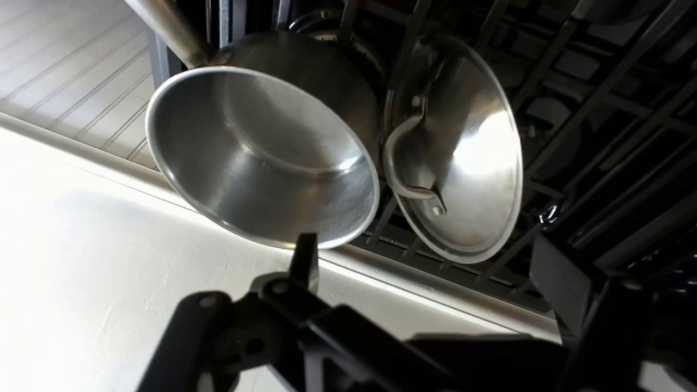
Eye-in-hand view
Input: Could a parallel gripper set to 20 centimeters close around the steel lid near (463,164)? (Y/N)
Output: Y
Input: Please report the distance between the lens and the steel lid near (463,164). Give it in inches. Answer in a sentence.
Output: The distance from the camera to the steel lid near (463,164) is 12.0 inches.
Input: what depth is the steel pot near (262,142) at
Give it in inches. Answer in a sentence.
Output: The steel pot near (262,142) appears at a camera distance of 16.6 inches.
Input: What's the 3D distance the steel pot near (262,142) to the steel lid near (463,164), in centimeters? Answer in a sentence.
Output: The straight-line distance between the steel pot near (262,142) and the steel lid near (463,164) is 21.8 centimeters.
